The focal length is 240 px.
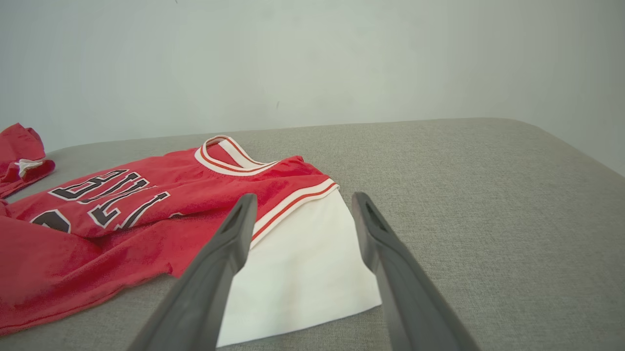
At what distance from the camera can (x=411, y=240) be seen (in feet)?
0.666

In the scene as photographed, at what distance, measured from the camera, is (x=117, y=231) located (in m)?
0.217

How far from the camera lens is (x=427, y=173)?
276 millimetres

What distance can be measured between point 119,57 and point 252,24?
1.197ft

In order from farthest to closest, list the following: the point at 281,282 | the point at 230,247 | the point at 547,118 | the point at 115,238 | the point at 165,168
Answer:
the point at 547,118 > the point at 165,168 > the point at 115,238 > the point at 281,282 > the point at 230,247

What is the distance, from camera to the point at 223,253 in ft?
0.260

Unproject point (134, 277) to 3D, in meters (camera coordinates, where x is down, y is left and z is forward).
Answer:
(0.067, 0.145, 0.190)

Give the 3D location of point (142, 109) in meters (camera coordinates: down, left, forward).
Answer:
(-0.241, 0.480, 0.662)

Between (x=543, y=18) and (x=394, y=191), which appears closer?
(x=394, y=191)

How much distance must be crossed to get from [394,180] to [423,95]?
429 millimetres

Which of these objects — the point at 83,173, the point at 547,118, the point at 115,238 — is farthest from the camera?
the point at 547,118

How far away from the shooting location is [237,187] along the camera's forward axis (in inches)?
9.34

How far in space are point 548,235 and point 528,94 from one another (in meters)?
0.556

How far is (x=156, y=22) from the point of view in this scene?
53.8cm

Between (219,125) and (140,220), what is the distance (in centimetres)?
51.8

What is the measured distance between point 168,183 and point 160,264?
0.312ft

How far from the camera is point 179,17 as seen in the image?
1.741 ft

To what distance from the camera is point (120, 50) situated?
578 millimetres

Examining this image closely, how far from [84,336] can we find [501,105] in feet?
2.715

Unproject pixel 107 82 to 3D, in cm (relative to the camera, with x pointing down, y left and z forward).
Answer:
(-30.5, 55.7, 62.6)

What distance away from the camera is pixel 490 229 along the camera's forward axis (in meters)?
0.206

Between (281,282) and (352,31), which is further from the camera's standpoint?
(352,31)

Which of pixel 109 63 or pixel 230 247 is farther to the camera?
pixel 109 63
